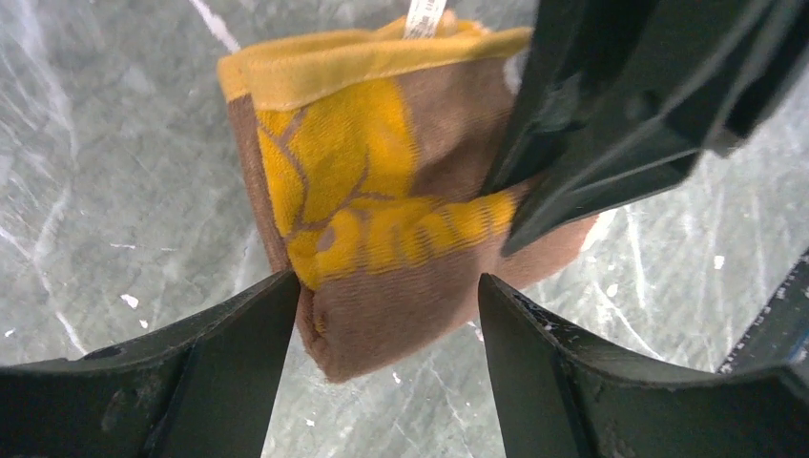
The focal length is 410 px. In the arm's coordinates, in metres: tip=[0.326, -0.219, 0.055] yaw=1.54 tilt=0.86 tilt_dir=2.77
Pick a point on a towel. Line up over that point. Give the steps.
Towel: pixel (369, 110)
Spot straight below the gripper: (386, 279)
Error right in the picture ~ 0.002 m
Error up in the picture ~ 0.065 m
Picture right, in the arm's axes = (cos(yaw), sin(yaw)) = (cos(1.54), sin(1.54)) = (0.031, 1.000)
Picture up, in the arm's axes = (-sin(yaw), cos(yaw)) = (-1.000, 0.031)
Move = error right * picture right + error up * picture up = 0.002 * (0.031, 1.000) + 0.065 * (-1.000, 0.031) = (-0.065, 0.004) m
Goal = tip + move = (0.326, -0.219) + (-0.065, 0.004) = (0.261, -0.215) m
Distance to move = sqrt((-0.065)**2 + 0.004**2) = 0.065 m
Already lined up (within 0.02 m)? 0.065 >= 0.02, so no
